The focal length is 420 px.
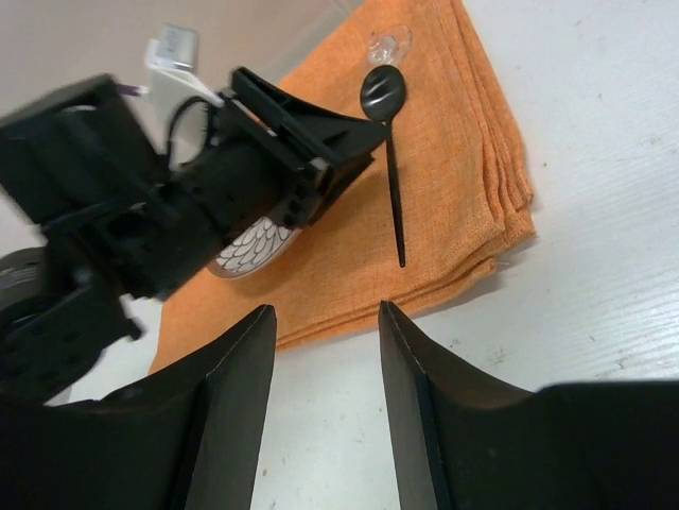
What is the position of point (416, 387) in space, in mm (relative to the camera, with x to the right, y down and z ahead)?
(14, 24, 77)

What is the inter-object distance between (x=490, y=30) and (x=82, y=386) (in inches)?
30.58

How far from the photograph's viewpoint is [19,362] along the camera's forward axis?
0.654ft

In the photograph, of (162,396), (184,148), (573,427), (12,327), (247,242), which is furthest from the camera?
(247,242)

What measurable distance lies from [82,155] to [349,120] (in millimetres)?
180

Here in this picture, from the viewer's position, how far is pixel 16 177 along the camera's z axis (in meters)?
0.190

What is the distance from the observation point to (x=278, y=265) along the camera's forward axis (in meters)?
0.425

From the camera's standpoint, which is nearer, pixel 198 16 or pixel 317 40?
pixel 198 16

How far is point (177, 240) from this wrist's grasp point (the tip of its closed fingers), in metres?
0.125

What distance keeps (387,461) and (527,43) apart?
33.0 centimetres

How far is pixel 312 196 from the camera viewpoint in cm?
27.7

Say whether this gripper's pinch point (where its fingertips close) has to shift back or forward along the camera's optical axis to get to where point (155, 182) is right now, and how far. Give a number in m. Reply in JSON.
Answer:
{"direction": "forward", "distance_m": 0.077}

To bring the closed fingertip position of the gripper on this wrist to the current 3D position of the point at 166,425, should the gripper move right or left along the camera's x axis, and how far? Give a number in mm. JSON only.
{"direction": "left", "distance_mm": 18}

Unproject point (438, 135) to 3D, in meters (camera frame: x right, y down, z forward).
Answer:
(0.079, -0.099, 0.339)

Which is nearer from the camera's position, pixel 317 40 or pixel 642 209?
pixel 642 209

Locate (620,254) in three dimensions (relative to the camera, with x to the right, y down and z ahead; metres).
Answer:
(0.156, -0.002, 0.233)

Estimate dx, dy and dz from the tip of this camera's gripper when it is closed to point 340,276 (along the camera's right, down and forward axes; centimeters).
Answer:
(0.4, -0.4, 20.2)

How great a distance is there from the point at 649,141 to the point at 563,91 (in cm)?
7.3

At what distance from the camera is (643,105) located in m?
0.252

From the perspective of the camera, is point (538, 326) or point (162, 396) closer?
point (162, 396)

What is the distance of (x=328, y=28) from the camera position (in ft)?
1.792

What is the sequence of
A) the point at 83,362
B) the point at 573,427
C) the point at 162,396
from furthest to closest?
the point at 83,362, the point at 162,396, the point at 573,427

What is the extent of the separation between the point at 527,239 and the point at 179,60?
256mm

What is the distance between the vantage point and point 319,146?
0.265m

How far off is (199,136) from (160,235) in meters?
0.092

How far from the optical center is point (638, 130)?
249mm

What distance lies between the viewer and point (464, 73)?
0.337m
